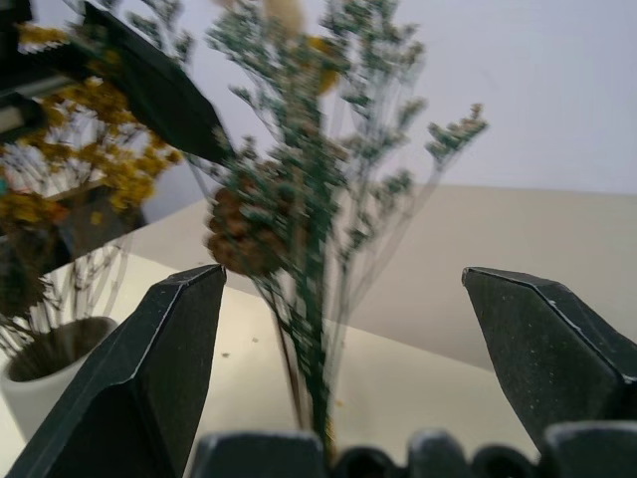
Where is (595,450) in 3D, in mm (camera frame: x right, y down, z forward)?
(32, 24, 44)

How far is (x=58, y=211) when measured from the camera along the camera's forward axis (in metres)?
0.196

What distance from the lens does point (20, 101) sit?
145 mm

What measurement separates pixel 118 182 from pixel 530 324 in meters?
0.198

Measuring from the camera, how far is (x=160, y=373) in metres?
0.063

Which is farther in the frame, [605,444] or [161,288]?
[161,288]

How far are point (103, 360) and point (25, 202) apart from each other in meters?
0.166

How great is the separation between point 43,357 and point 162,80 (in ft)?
0.563

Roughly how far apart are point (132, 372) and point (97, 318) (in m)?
0.208

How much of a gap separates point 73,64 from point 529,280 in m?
0.178

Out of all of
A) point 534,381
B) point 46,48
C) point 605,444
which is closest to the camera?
point 605,444

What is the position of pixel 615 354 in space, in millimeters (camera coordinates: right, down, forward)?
(47, 18, 61)

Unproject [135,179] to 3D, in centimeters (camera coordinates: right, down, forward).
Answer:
(-9.4, -3.1, 20.7)

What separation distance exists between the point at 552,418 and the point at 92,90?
0.624 ft

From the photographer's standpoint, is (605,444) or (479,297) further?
(479,297)

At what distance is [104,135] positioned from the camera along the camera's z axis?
0.186 m

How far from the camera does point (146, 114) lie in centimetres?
16.4

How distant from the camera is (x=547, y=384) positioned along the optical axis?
70 mm

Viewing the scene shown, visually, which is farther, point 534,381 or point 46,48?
point 46,48

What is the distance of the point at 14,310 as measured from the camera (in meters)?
0.201

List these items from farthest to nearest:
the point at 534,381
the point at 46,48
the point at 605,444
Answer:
the point at 46,48, the point at 534,381, the point at 605,444

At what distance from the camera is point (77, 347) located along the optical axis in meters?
0.231

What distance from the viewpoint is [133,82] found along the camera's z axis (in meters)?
0.156
